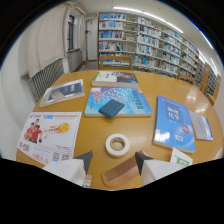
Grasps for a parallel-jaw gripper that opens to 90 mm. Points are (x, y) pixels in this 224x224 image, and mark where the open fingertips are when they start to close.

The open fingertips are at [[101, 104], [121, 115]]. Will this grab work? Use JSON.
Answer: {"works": true}

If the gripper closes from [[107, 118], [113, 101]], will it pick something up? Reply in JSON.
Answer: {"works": false, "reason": "slips"}

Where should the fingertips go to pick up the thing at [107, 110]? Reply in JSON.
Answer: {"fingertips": [[102, 104], [121, 114]]}

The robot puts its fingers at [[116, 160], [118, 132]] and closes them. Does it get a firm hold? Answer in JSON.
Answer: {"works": true}

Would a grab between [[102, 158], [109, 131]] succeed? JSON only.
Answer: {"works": false, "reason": "slips"}

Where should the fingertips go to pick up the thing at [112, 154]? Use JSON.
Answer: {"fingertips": [[102, 142], [132, 148]]}

